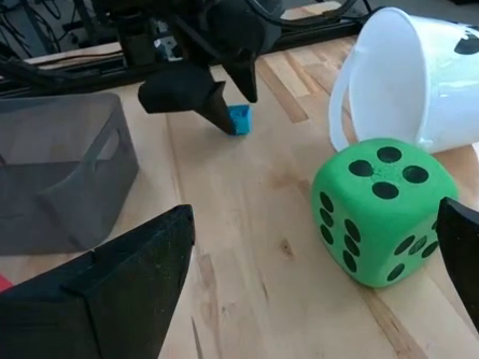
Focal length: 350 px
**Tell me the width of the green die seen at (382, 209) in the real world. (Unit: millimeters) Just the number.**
105

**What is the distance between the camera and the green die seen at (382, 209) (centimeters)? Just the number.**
21.5

